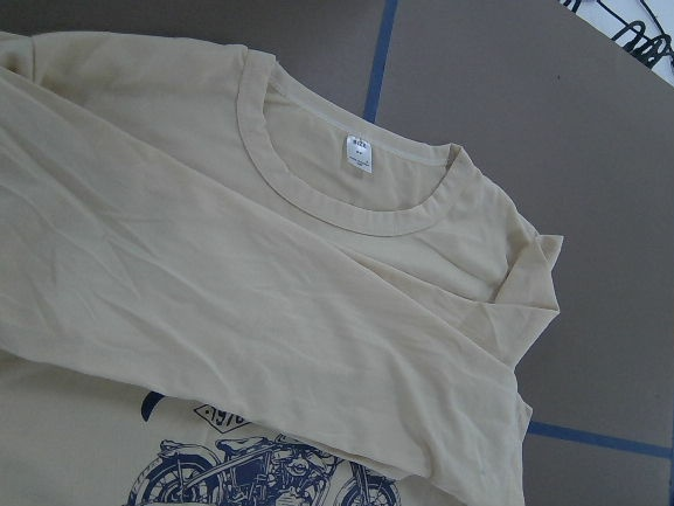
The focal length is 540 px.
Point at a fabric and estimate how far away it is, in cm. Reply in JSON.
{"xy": [201, 250], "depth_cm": 31.3}
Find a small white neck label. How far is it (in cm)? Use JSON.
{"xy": [356, 146], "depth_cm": 38.3}
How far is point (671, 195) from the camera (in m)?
0.590
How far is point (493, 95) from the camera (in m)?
0.466
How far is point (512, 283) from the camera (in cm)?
42.9
